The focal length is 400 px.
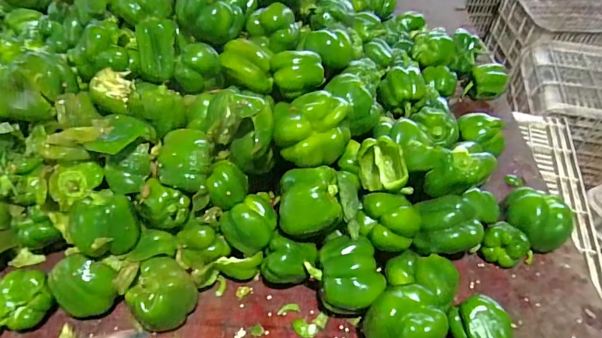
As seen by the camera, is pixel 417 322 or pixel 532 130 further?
pixel 532 130

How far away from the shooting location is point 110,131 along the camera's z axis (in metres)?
0.503

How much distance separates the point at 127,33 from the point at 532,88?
3.052ft

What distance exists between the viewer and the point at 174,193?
525 mm

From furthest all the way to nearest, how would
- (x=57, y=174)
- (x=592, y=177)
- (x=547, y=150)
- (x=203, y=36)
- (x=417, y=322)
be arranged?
(x=592, y=177)
(x=547, y=150)
(x=203, y=36)
(x=57, y=174)
(x=417, y=322)

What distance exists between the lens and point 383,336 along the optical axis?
1.505 ft

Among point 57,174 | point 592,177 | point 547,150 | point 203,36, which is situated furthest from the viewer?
point 592,177

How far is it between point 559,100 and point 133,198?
93.0 centimetres

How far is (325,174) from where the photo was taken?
0.539 m

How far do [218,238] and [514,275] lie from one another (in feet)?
1.419

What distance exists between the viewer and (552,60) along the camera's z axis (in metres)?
1.023

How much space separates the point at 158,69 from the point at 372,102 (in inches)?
12.47

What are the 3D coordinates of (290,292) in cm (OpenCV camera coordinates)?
(-1.4, 17.6, 57.2)

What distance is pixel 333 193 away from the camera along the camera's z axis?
0.541 metres

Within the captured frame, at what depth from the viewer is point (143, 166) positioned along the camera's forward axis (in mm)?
529

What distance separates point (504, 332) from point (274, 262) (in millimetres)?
295

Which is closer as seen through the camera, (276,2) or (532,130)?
(276,2)

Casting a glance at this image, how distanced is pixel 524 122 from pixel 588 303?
0.432 metres

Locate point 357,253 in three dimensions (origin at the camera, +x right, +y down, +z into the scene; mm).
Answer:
(74, 110, 523)

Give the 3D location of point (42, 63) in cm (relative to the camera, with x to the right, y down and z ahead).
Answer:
(-33.7, -13.8, 52.2)

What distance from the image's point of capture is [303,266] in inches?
21.13

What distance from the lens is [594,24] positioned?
1285 millimetres

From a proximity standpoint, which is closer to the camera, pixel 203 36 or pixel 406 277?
pixel 406 277
